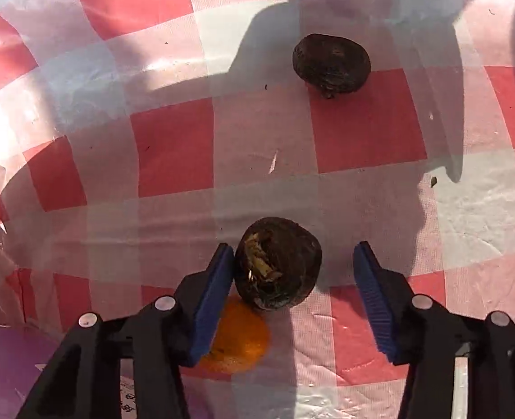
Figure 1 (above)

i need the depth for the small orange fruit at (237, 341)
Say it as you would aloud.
Eleven centimetres.
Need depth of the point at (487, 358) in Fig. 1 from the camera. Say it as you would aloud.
Five centimetres.
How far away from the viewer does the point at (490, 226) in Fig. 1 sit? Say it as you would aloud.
Ten centimetres.
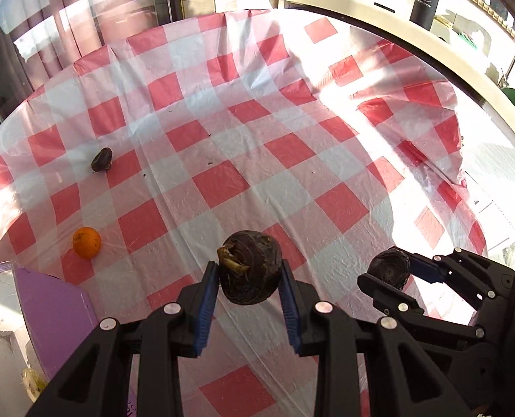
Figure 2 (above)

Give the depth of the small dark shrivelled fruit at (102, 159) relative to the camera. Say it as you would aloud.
Twenty-six centimetres.
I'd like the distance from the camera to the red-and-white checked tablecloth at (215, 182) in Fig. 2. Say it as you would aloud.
Twenty-seven centimetres.
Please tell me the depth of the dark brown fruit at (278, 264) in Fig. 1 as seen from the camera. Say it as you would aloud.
Eleven centimetres.
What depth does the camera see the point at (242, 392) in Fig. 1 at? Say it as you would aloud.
Thirteen centimetres.
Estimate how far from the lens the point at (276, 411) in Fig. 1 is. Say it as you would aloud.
Twelve centimetres.
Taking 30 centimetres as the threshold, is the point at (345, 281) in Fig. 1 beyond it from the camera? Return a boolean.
False
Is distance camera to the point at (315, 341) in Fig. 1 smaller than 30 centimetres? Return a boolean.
True
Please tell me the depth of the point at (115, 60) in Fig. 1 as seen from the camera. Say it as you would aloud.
Thirteen centimetres.
